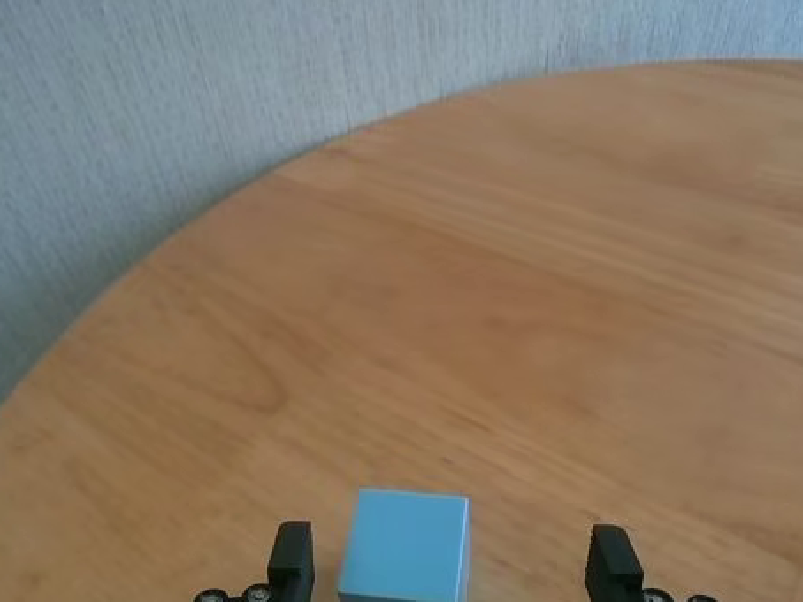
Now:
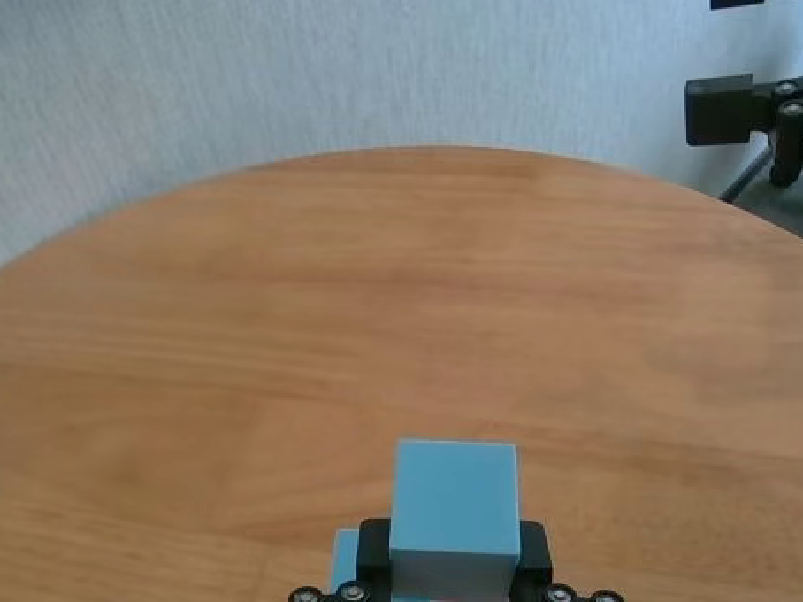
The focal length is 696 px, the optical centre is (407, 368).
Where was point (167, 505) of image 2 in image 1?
[634, 460]
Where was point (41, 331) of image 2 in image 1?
[452, 196]
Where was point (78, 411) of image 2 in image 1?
[505, 303]
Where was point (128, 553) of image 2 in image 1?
[583, 509]
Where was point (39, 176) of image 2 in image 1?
[477, 13]
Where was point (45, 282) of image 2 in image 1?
[454, 140]
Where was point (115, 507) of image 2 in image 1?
[562, 441]
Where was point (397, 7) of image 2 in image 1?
out of view
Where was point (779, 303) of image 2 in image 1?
out of view
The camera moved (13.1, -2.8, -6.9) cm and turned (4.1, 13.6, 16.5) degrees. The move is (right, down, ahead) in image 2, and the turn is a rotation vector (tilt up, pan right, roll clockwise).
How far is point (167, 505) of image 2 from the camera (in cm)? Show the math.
Same point in image 1: (634, 460)
Lens distortion: small
Without the rotation = (634, 460) rotated by (-4.1, -13.6, -16.5) degrees = (487, 462)
Parallax in x = 487 - 167 = 320 px
Pixels from centre = 487 - 407 = 80 px
Depth = (focal length * move right - pixels from centre * move ahead) / parallax = (696 * 13.1 - 80 * (-6.9)) / 320 = (9117.6 - (-552)) / 320 = 9669.6 / 320 = 30.2 cm
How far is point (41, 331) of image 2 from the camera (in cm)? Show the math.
Same point in image 1: (452, 196)
Lens distortion: small
Without the rotation = (452, 196) rotated by (-4.1, -13.6, -16.5) degrees = (244, 263)
Parallax in x = 244 - 41 = 203 px
Pixels from centre = 244 - 407 = -163 px
Depth = (focal length * move right - pixels from centre * move ahead) / parallax = (696 * 13.1 - (-163) * (-6.9)) / 203 = (9117.6 - 1124.7) / 203 = 7992.9 / 203 = 39.4 cm
